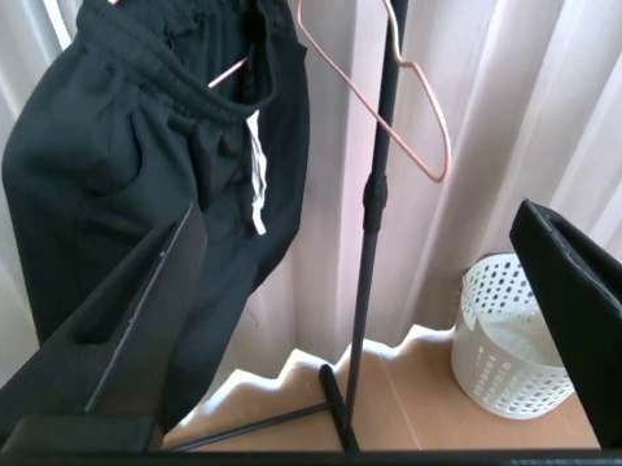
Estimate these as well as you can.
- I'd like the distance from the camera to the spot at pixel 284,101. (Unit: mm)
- Depth: 566 mm.
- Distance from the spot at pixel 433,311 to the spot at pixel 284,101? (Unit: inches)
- They're about 37.5 in apart.
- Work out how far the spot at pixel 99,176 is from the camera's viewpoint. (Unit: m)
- It's about 0.328 m away.
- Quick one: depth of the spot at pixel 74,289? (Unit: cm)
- Around 35.8 cm.
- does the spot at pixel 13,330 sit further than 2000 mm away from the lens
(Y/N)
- N
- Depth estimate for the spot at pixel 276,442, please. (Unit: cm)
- The spot at pixel 276,442 sits about 113.8 cm away.
